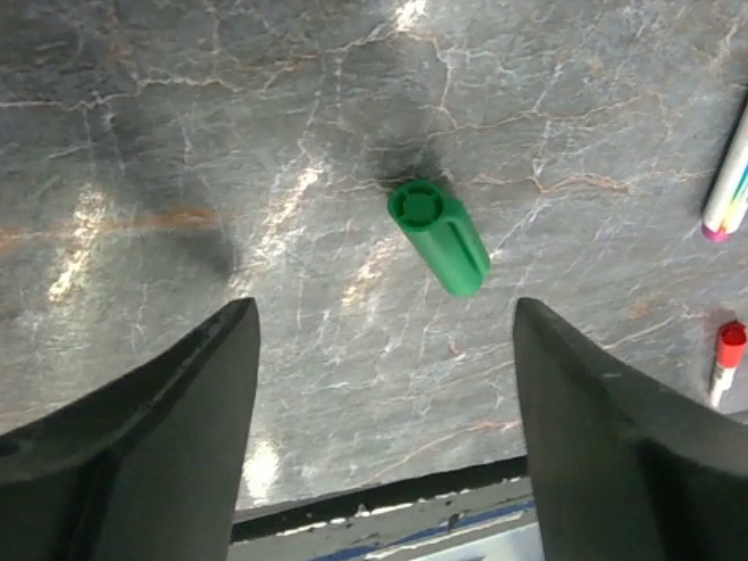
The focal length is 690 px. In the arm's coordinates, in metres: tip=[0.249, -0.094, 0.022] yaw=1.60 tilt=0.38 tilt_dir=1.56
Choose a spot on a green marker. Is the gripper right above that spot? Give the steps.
Green marker: pixel (427, 213)
Where the gripper would land: (359, 254)
Offset right in the picture ≈ 0.013 m
Offset up in the picture ≈ 0.016 m
Picture right, in the arm's axes = (cos(yaw), sin(yaw)) = (cos(1.60), sin(1.60)) = (-0.029, 1.000)
Picture up, in the arm's axes = (-sin(yaw), cos(yaw)) = (-1.000, -0.029)
Move = offset right × picture right + offset up × picture up = 0.013 × (-0.029, 1.000) + 0.016 × (-1.000, -0.029) = (-0.016, 0.013) m
Target = tip + move = (0.249, -0.094) + (-0.016, 0.013) = (0.233, -0.081) m
Distance to move = √((-0.016)² + 0.013²) = 0.021 m
Lined up (within 0.02 m)? 0.021 ≥ 0.02, so no
